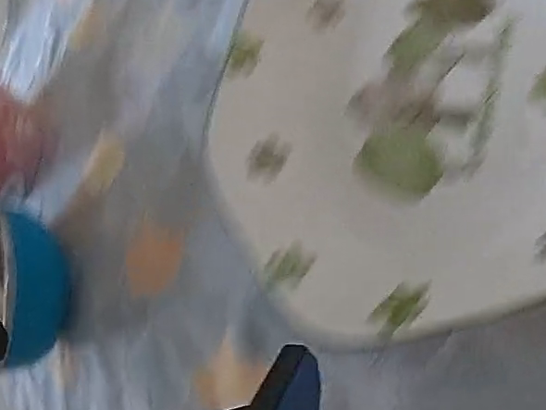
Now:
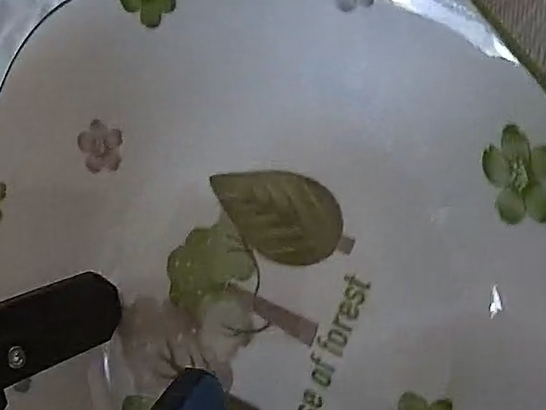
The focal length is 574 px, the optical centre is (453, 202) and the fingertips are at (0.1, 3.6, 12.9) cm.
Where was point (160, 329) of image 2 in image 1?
[384, 94]
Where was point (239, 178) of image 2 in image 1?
out of view
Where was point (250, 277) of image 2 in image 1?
[441, 42]
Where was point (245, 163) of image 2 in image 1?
out of view
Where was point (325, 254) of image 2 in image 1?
[486, 14]
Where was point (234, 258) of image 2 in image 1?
[430, 36]
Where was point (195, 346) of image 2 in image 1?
[410, 93]
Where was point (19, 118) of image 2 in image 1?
[268, 3]
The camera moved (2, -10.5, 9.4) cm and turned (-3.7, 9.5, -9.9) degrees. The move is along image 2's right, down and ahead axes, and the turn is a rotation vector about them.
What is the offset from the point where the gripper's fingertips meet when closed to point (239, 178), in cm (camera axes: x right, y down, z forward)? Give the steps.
Same point in image 1: out of view, so can't triangulate
Estimated depth ≈ 13.1 cm
Right of the camera ≈ -5.1 cm
Down from the camera ≈ -0.6 cm
Offset = (right, down, depth) − fingertips = (-5.1, -0.6, 13.1) − (0.1, 3.6, 12.9) = (-5.2, -4.2, 0.2) cm
Between the fingers? no
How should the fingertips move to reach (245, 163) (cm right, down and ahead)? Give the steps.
Same point in image 1: out of view, so can't triangulate
Estimated depth ≈ 13.1 cm
Right of the camera ≈ -5.0 cm
Down from the camera ≈ -0.9 cm
Offset = (right, down, depth) − fingertips = (-5.0, -0.9, 13.1) − (0.1, 3.6, 12.9) = (-5.1, -4.5, 0.2) cm
Between the fingers? no
